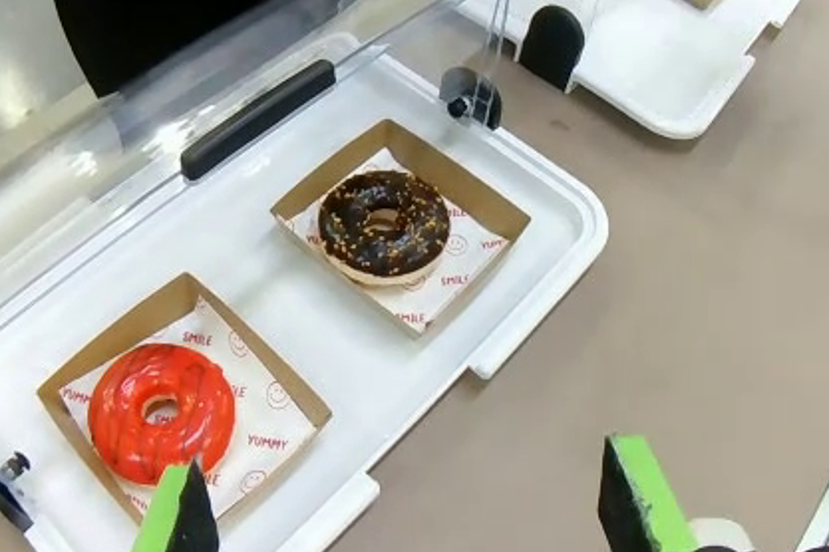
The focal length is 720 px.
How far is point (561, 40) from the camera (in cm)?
60.3
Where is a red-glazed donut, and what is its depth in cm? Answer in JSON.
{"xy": [158, 374], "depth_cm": 42.1}
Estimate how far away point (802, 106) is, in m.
0.668
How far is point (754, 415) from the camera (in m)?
0.477
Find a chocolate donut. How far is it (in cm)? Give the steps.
Location: (382, 217)
Opposite edges: (319, 227), (450, 227)
Span in the image = 450 - 319 = 131 px
Physical span ~ 9.2 cm
Distance from the camera = focal length * physical span / span in the image = 720 * 9.2 / 131 = 50.6 cm
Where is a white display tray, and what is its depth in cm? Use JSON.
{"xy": [378, 376], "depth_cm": 46.9}
